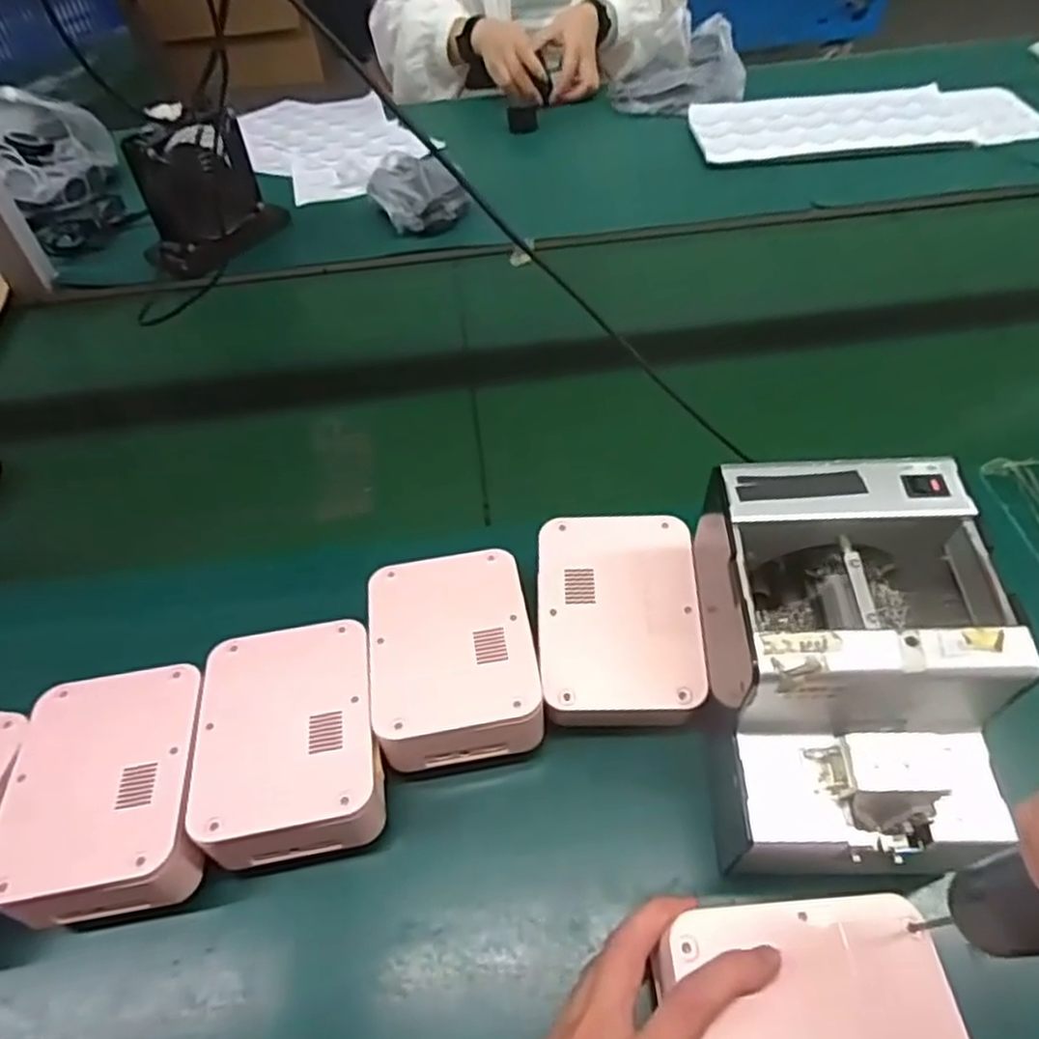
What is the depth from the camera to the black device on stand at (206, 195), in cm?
80.1
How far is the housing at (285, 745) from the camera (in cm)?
44.1
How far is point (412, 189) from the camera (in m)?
0.84
